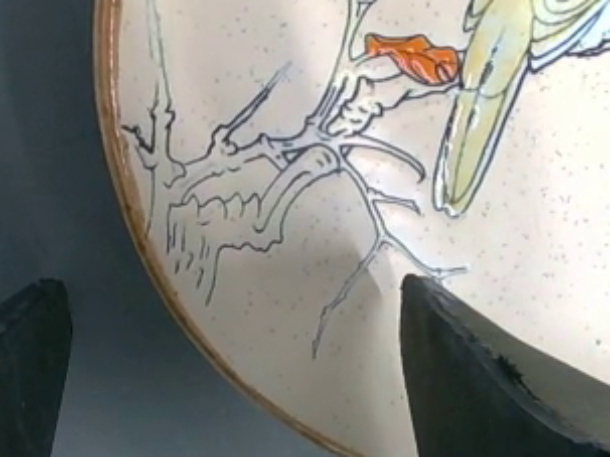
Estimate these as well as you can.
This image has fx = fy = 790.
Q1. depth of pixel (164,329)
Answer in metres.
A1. 0.157

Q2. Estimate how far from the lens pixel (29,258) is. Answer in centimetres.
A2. 14.4

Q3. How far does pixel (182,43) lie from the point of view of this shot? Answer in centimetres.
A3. 12.9

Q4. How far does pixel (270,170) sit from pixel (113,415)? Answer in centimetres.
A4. 5.9

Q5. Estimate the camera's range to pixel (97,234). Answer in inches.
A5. 5.8

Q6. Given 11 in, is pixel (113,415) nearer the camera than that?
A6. yes

